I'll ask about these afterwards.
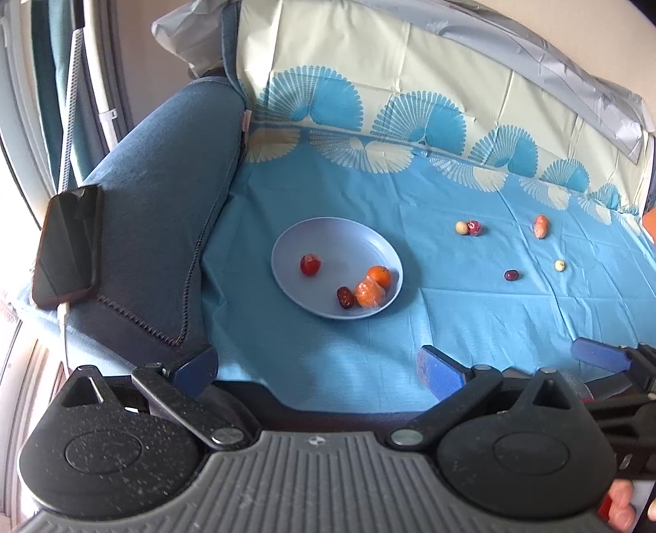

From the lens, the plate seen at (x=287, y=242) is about 471 mm away.
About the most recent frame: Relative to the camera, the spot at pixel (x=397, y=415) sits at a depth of 340 mm.
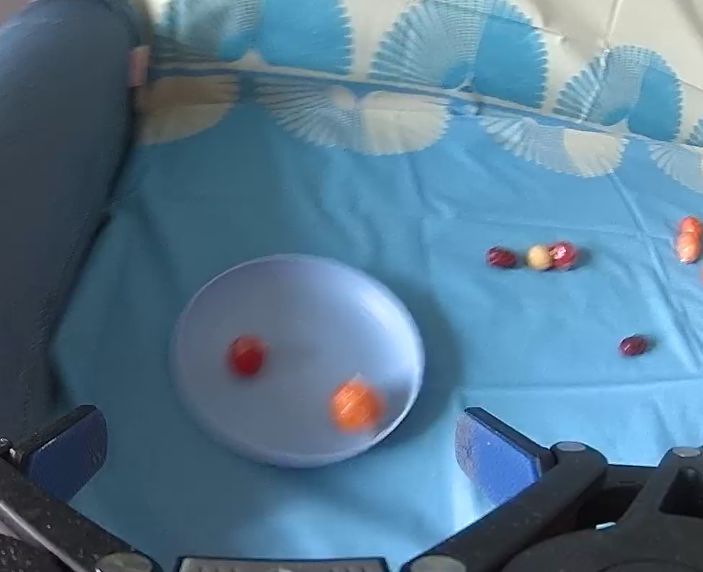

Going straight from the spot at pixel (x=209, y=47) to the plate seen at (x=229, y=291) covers 382 mm.
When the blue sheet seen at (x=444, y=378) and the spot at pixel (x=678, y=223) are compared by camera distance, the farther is the spot at pixel (x=678, y=223).
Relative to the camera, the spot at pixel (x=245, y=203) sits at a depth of 562 mm.
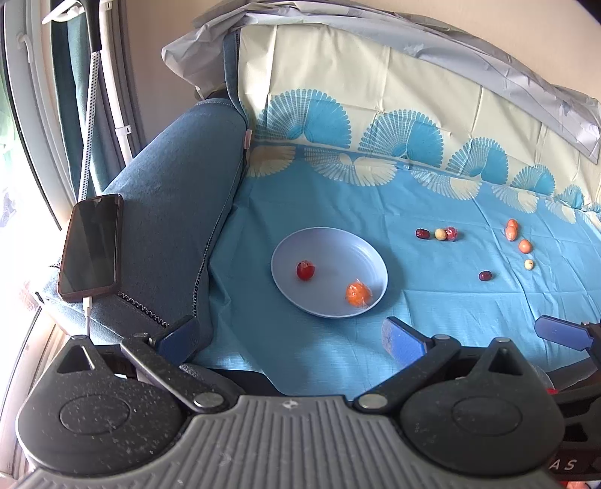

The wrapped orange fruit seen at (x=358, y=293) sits 418 mm from the camera.
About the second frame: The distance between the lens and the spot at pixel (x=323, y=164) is 625 mm.
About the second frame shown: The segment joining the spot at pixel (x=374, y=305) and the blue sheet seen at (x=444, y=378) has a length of 89 mm.
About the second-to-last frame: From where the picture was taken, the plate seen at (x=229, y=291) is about 453 mm away.
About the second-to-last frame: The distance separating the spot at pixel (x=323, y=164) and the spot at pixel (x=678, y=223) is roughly 509 mm.
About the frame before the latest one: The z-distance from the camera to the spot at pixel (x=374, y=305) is 473 mm.
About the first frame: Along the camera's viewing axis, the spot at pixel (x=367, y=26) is 539 mm out.
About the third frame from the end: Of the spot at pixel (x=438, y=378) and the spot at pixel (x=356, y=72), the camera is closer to the spot at pixel (x=438, y=378).
